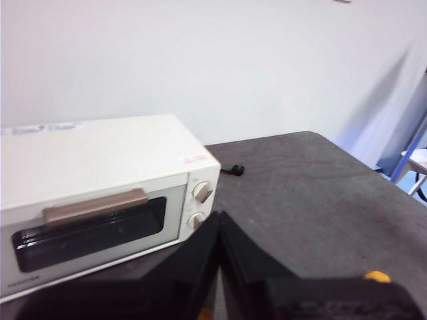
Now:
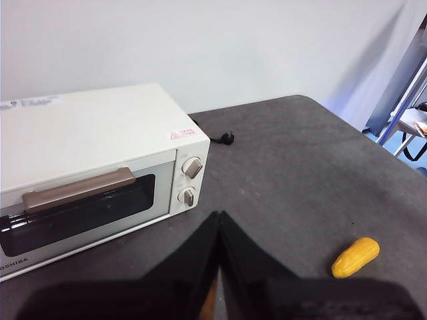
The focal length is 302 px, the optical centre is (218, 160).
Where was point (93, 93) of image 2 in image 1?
[113, 121]
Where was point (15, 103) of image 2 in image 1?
[42, 127]
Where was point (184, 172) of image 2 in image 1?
[195, 196]
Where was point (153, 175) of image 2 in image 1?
[165, 198]
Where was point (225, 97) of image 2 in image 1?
[237, 130]
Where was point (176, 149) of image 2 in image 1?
[188, 172]
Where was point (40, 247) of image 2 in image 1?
[52, 265]
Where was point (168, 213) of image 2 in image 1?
[177, 238]
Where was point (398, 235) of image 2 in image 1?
[411, 271]
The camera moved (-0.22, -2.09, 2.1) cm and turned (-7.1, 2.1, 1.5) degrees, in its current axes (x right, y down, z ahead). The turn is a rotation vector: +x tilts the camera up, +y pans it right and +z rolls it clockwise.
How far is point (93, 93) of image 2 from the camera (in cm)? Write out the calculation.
Match in image 1: (113, 121)
Lens distortion: small
Corrected for the turn = (113, 121) rotated by (7.1, -2.1, -1.5) degrees = (96, 84)
Disparity in y = 84 - 93 = -9 px, too small to triangulate
Depth ~ 55.2 cm
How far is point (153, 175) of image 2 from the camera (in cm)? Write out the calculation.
Match in image 1: (165, 198)
Lens distortion: small
Corrected for the turn = (165, 198) rotated by (7.1, -2.1, -1.5) degrees = (155, 162)
Disparity in y = 162 - 175 = -13 px
Pixels from centre = 162 - 160 = 2 px
Depth = (focal length * move down - pixels from centre * move ahead) / disparity = (302 * (-2.09) - 2 * 2.1) / (-13) = (-631.18 - 4.2) / (-13) = -635.38 / (-13) = 48.9 cm
